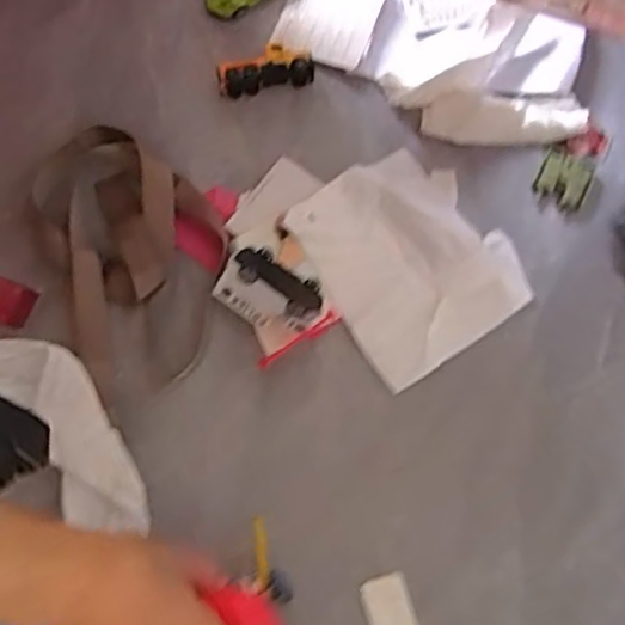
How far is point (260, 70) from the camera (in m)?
0.573
